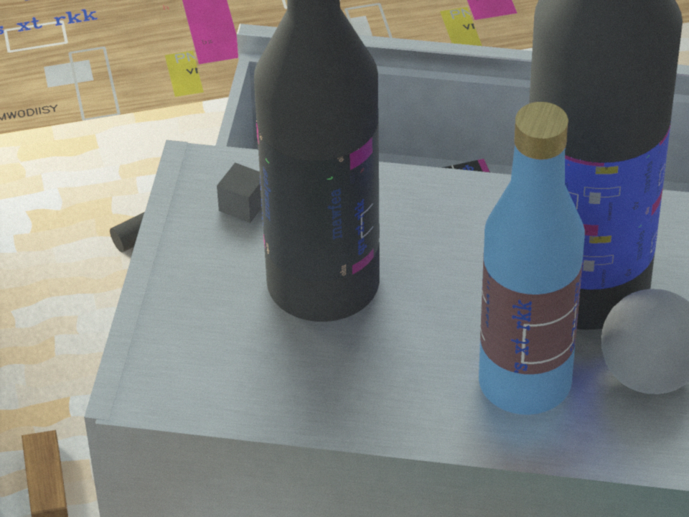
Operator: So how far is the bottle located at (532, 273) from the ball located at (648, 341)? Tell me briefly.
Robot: ~0.11 m
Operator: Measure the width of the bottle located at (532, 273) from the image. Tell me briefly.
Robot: roughly 0.06 m
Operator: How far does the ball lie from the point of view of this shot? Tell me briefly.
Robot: 1.44 m, roughly.
